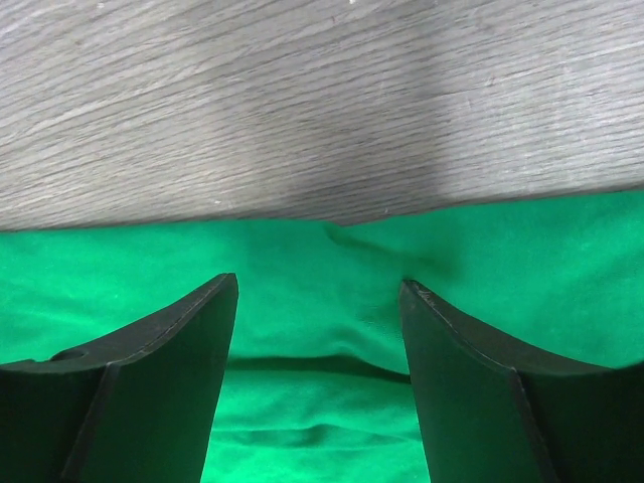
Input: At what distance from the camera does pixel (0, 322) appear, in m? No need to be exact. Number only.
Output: 0.22
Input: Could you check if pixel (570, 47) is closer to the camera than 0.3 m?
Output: yep
